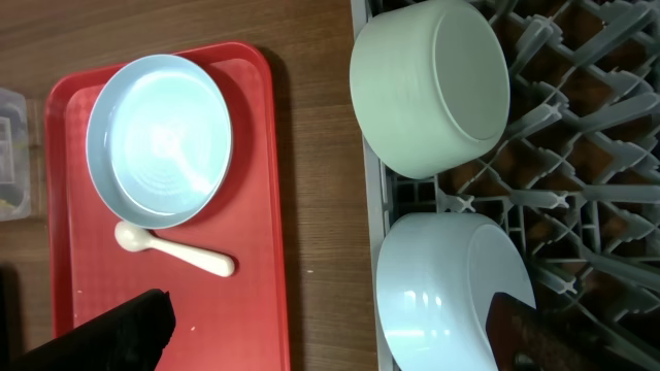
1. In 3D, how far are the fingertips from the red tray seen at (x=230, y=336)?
It measures 298 millimetres.
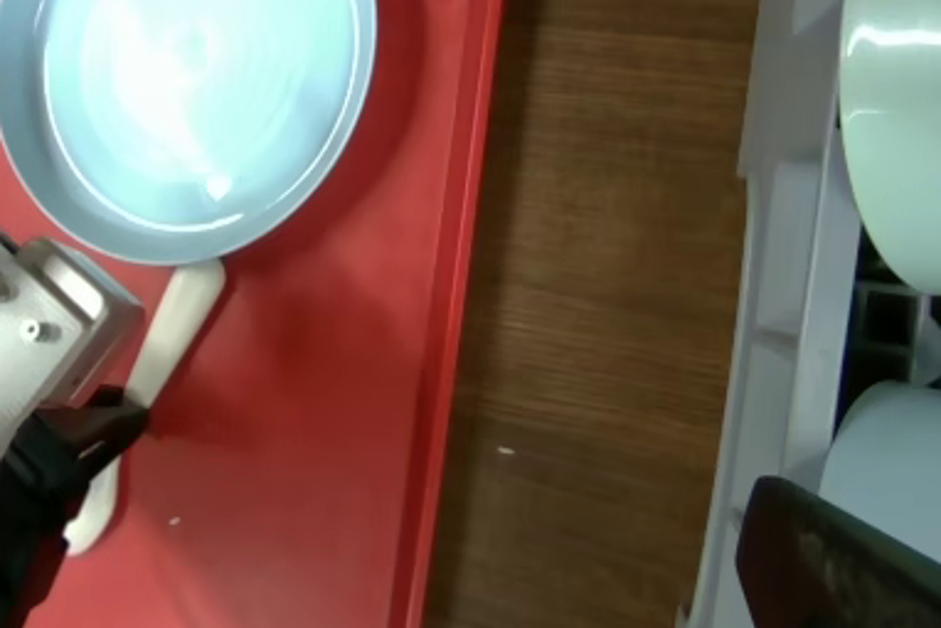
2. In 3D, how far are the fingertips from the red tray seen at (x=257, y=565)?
It measures 264 millimetres.
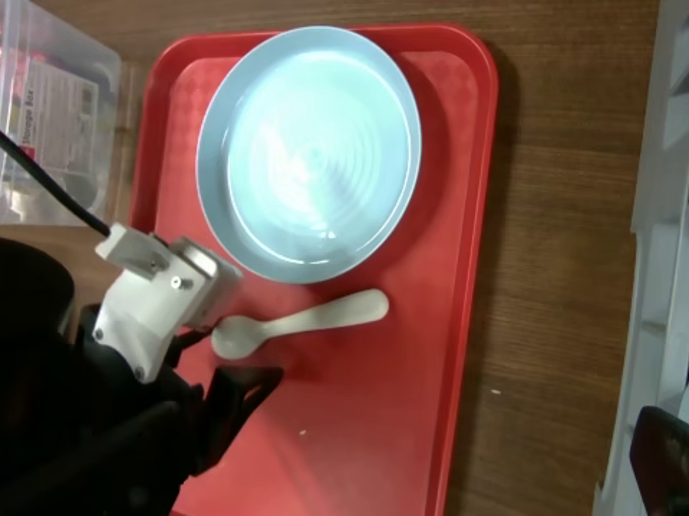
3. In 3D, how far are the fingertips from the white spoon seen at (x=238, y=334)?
It measures 293 millimetres.
